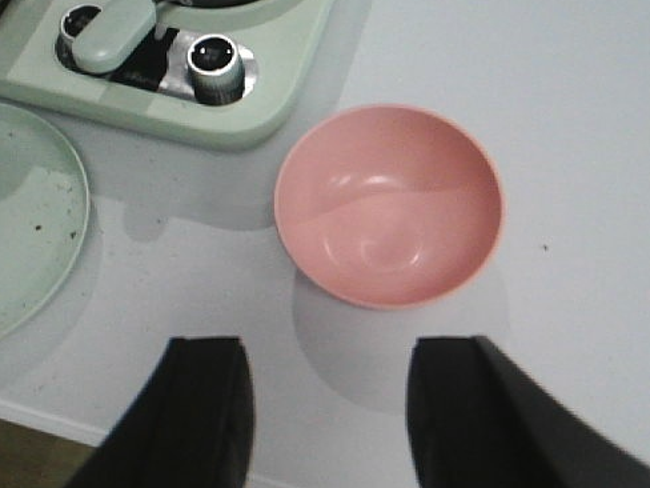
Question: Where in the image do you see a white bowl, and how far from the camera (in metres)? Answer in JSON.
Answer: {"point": null, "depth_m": null}

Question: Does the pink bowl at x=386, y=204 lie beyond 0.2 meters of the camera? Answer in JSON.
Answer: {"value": true}

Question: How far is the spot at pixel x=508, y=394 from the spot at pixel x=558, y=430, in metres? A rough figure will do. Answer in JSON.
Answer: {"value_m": 0.01}

